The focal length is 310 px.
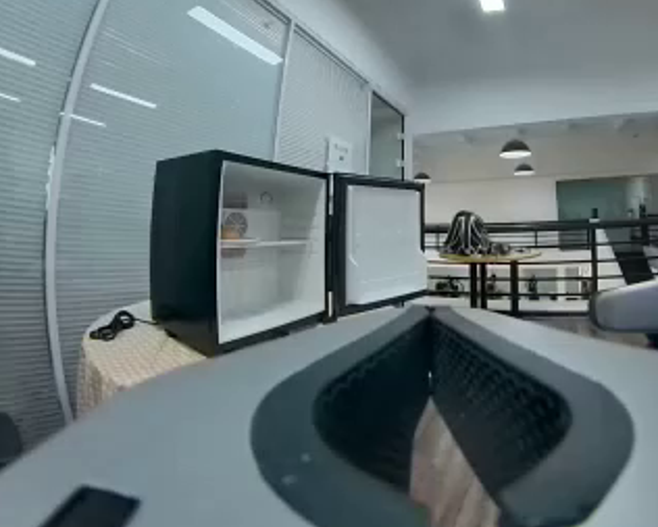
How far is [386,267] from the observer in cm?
111.4

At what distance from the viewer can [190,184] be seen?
77.9 cm

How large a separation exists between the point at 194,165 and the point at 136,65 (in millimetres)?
831

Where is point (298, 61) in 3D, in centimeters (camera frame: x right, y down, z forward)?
(-27.2, -133.2, 188.0)

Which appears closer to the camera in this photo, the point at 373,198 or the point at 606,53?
the point at 373,198

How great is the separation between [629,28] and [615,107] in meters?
1.017

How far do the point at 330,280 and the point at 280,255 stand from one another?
218mm

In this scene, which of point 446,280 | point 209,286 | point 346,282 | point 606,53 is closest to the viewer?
point 209,286

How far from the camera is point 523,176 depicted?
4431 mm

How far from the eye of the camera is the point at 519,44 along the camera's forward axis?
2482mm

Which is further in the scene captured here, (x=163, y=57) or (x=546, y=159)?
(x=546, y=159)

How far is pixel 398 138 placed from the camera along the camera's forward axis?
335.3 centimetres

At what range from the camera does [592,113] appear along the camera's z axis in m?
2.214

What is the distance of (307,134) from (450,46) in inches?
97.12

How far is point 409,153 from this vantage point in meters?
3.478

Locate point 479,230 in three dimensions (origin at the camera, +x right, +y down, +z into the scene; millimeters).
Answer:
(1303, -241, 2560)

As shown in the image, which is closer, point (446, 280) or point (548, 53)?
point (548, 53)

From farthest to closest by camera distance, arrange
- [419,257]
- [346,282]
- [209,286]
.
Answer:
[419,257] → [346,282] → [209,286]

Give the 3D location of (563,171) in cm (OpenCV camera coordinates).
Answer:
(378.1, -129.8, 406.0)

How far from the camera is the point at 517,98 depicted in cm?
265.0

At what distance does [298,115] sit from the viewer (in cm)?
196.1

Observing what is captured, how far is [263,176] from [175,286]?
1.225 feet

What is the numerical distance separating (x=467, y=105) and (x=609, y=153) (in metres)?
2.969
